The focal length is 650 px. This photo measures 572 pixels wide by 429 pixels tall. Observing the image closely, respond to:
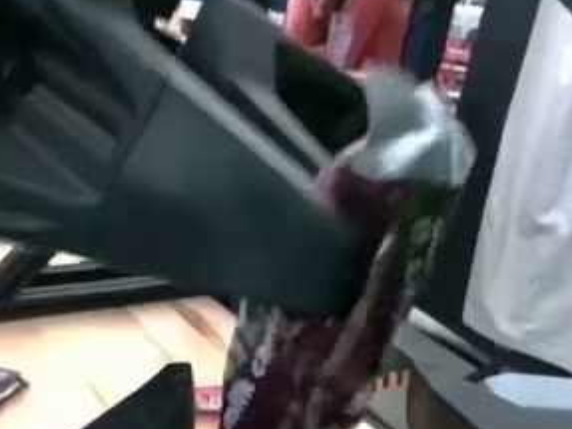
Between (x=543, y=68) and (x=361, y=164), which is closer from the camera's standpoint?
(x=361, y=164)

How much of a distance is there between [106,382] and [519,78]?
2146mm

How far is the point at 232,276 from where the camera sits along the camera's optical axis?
3.29 inches

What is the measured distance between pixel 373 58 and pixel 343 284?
90.93 inches

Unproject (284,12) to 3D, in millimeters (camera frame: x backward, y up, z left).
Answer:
(-2443, 730, 14)

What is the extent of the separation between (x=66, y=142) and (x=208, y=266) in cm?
3.1

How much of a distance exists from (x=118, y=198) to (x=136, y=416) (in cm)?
3.0

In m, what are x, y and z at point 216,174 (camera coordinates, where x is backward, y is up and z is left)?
(-0.084, 0.005, 0.009)

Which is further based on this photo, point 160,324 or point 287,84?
point 160,324

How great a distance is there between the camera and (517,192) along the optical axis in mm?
2342

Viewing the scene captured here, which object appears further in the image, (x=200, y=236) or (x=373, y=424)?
(x=373, y=424)

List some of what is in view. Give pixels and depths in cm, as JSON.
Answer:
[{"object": "dark brown candy bar", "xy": [297, 362], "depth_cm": 8.4}]

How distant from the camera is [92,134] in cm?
9.5

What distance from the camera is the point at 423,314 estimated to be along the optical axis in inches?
106.61

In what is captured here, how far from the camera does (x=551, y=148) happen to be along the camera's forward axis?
7.375ft

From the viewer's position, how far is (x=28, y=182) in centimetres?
9.7

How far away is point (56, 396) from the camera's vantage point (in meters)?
0.458

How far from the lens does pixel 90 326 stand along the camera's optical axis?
0.567 meters
